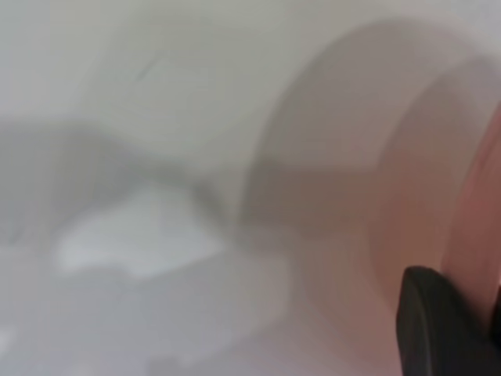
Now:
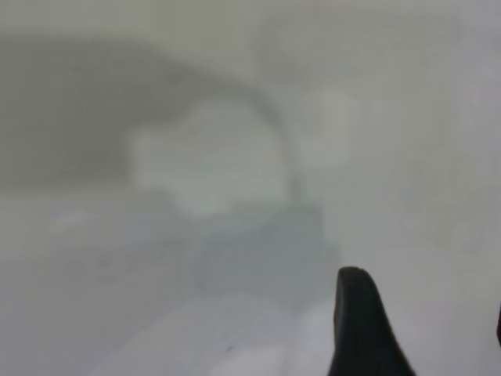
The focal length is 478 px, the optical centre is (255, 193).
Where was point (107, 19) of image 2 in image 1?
[257, 149]
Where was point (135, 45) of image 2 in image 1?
[273, 174]
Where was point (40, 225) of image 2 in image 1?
[151, 325]
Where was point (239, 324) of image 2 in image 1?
out of view
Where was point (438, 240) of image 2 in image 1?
out of view
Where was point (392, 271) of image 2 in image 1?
out of view
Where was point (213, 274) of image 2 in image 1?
out of view
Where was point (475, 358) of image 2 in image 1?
out of view
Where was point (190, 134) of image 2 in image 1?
[296, 260]
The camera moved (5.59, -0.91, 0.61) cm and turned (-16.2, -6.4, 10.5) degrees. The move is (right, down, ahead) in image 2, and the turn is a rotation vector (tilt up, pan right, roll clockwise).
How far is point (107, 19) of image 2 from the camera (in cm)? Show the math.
Match in image 1: (257, 149)
Lens distortion: small
Corrected for the turn = (257, 149) rotated by (16.2, 6.4, -10.5) degrees = (291, 0)
Disparity in x = 291 − 107 = 184 px
Pixels from centre = 291 − 255 = 36 px
Depth = (focal length × move right − pixels from centre × move ahead) ÷ disparity = (478 × 5.59 − 36 × 0.61) ÷ 184 = (2672.02 − 21.96) ÷ 184 = 2650.06 ÷ 184 = 14.4 cm
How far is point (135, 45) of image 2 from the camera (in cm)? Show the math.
Match in image 1: (273, 174)
Lens distortion: small
Corrected for the turn = (273, 174) rotated by (16.2, 6.4, -10.5) degrees = (312, 25)
Disparity in x = 312 − 135 = 177 px
Pixels from centre = 312 − 255 = 57 px
Depth = (focal length × move right − pixels from centre × move ahead) ÷ disparity = (478 × 5.59 − 57 × 0.61) ÷ 177 = (2672.02 − 34.77) ÷ 177 = 2637.25 ÷ 177 = 14.9 cm
